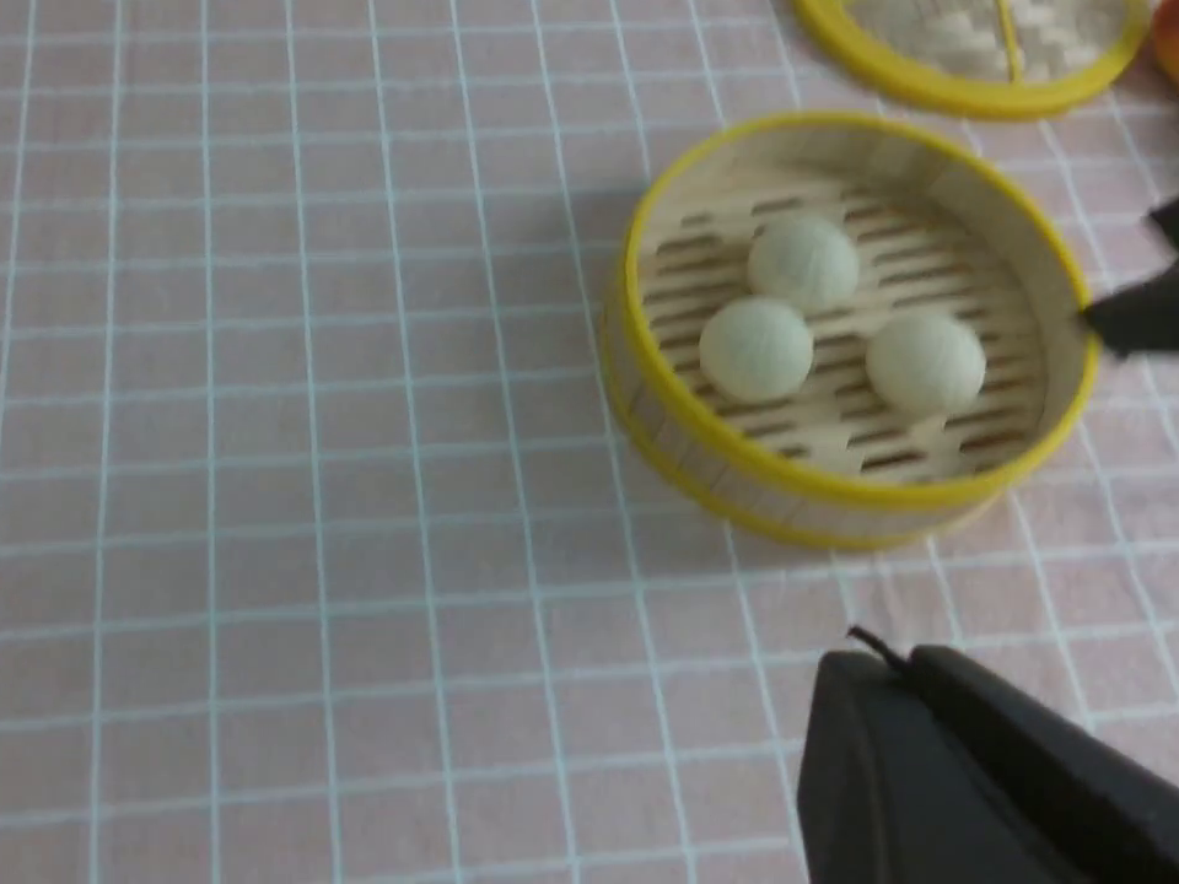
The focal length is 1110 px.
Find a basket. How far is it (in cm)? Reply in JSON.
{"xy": [839, 476], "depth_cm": 47.3}
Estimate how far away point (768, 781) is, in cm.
48.2
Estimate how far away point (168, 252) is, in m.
0.58
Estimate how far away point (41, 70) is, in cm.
63.1
